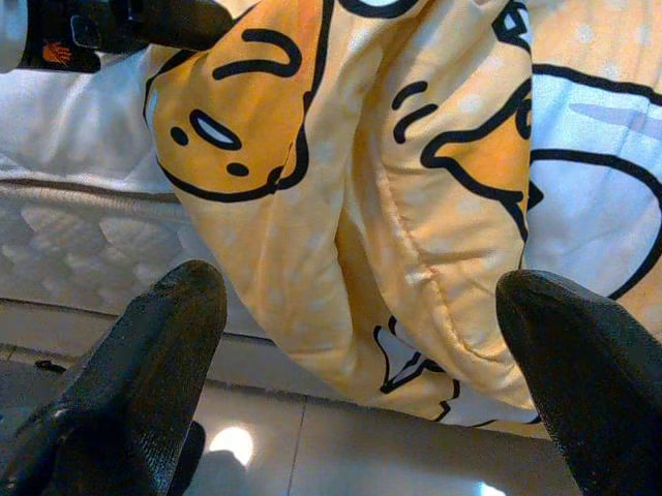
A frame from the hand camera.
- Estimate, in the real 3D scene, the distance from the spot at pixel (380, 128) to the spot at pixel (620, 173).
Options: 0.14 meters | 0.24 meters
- 0.14 meters
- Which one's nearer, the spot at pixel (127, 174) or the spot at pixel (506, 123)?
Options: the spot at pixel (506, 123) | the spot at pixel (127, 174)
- the spot at pixel (506, 123)
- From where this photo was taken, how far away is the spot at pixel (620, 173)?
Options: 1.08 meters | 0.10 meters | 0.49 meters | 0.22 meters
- 0.22 meters
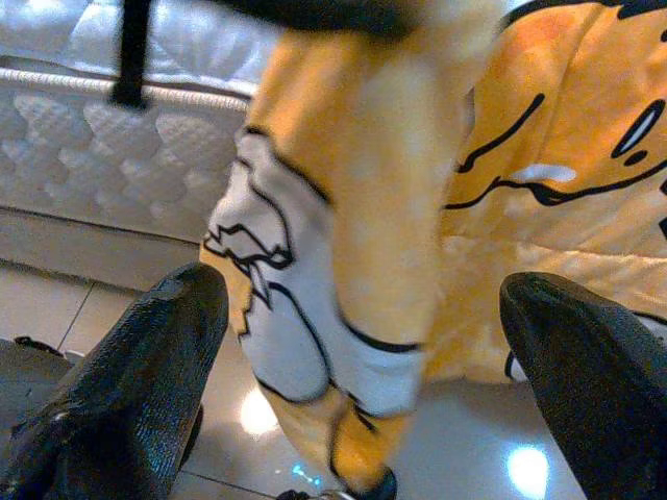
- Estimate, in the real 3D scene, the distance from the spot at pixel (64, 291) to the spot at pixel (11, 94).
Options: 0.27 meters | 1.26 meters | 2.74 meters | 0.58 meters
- 0.58 meters
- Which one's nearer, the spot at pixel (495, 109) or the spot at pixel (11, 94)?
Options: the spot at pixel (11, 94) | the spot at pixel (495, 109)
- the spot at pixel (495, 109)
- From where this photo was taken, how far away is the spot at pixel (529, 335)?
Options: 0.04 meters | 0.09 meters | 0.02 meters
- 0.09 meters
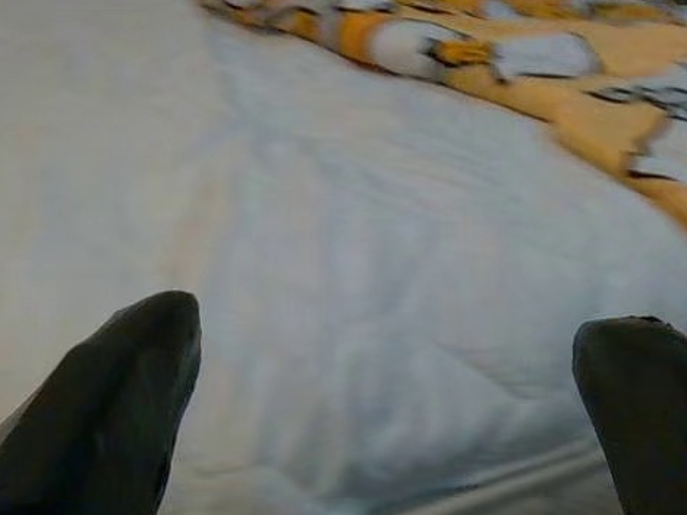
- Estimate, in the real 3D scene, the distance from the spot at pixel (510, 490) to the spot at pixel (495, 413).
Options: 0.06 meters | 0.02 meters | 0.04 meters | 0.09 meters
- 0.06 meters
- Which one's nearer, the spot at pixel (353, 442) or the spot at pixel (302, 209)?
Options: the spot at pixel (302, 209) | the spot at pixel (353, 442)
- the spot at pixel (353, 442)
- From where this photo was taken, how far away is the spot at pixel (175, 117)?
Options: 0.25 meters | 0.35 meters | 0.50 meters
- 0.50 meters
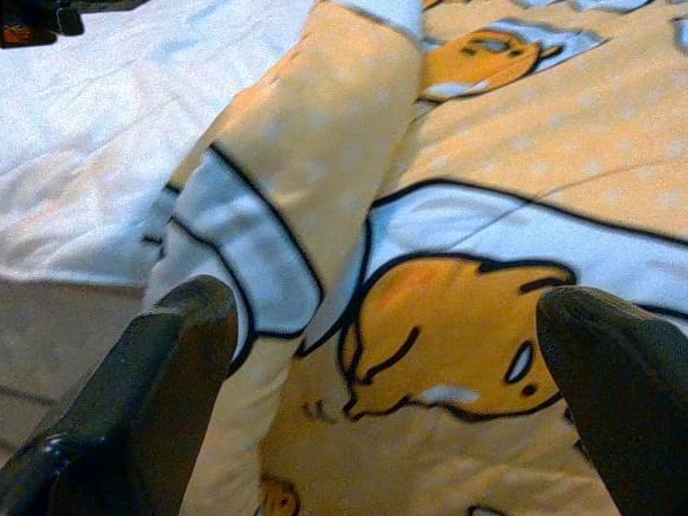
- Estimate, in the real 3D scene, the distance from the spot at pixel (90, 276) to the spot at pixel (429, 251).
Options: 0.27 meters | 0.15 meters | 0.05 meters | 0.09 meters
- 0.27 meters
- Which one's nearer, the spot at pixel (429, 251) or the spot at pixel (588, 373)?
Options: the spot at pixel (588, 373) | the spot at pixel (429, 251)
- the spot at pixel (588, 373)
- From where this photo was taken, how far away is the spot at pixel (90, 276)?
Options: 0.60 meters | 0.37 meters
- 0.37 meters
